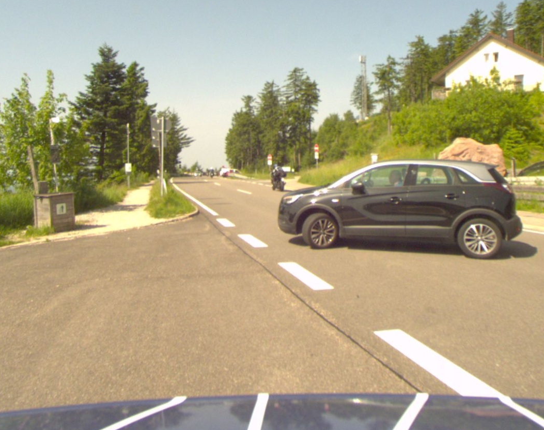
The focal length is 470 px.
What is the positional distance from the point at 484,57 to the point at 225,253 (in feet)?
169

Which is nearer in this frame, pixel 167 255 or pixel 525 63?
pixel 167 255

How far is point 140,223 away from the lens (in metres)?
13.2

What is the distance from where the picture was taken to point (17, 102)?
48.5ft

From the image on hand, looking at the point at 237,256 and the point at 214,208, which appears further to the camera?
the point at 214,208

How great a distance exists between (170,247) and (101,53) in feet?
107

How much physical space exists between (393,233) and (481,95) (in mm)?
28223

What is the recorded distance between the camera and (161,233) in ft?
36.3

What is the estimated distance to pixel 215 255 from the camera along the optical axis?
8441mm

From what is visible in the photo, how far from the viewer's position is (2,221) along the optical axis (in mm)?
11276

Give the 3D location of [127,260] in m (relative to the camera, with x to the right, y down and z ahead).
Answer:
(-2.52, 0.75, 8.22)

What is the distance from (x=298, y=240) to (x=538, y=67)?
48703 millimetres

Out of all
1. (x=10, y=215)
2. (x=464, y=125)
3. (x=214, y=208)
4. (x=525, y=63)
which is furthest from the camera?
(x=525, y=63)

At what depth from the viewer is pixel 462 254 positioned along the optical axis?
28.7ft

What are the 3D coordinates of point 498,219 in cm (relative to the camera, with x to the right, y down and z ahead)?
(350, 4, 742)

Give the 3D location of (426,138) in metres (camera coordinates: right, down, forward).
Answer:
(11.40, -5.76, 34.55)

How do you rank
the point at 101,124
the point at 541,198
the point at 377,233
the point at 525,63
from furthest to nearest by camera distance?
1. the point at 525,63
2. the point at 101,124
3. the point at 541,198
4. the point at 377,233

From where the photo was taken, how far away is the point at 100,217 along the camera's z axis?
15078 millimetres

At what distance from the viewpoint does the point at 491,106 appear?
35.1 meters

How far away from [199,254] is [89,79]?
106 feet

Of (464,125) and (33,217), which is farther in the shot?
(464,125)

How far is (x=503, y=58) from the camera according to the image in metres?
49.2

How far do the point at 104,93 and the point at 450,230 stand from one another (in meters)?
33.8
